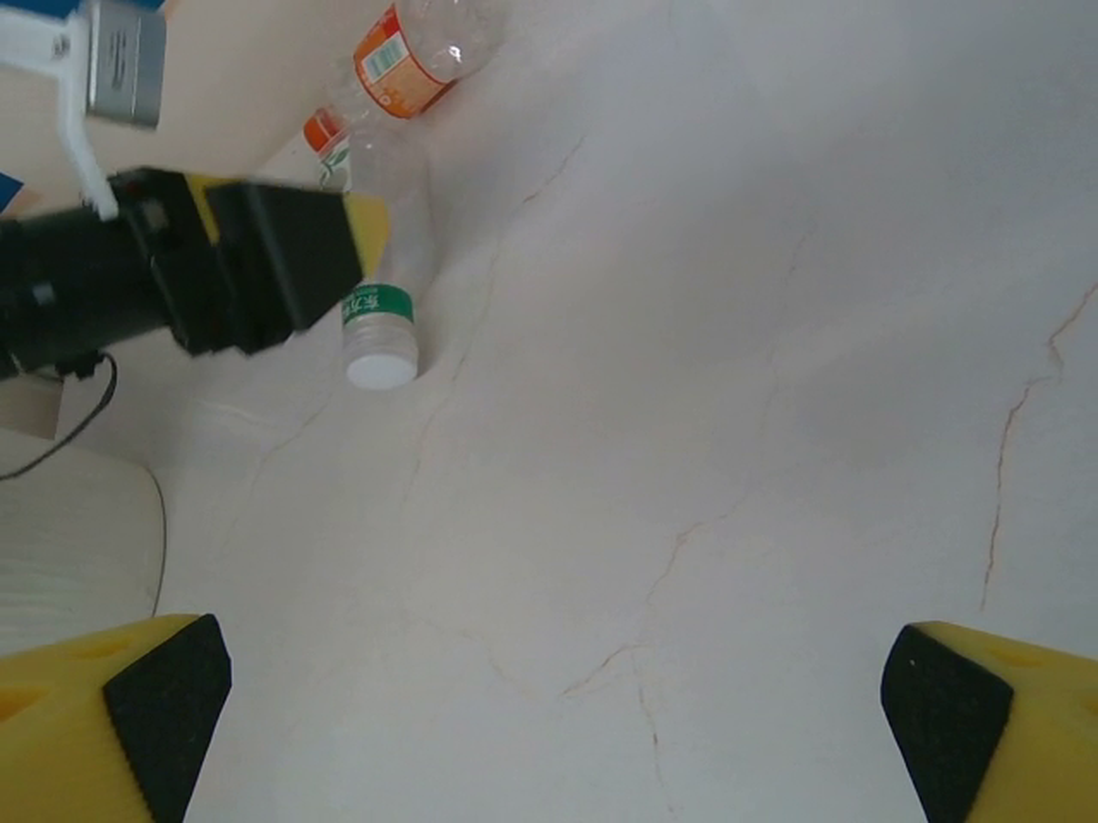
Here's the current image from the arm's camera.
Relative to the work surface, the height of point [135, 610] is 15 millimeters.
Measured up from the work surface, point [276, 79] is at 39 millimeters.
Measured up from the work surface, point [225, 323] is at 133 millimeters.
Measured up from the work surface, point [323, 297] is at 110 millimeters.
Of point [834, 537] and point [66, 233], point [66, 233] is higher.
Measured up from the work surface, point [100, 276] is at 171 millimeters.
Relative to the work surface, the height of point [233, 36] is 81 millimeters.
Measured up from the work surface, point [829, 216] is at 0 millimeters.
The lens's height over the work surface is 250 millimeters.
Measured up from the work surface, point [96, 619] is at 41 millimeters.
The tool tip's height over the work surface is 169 millimeters.
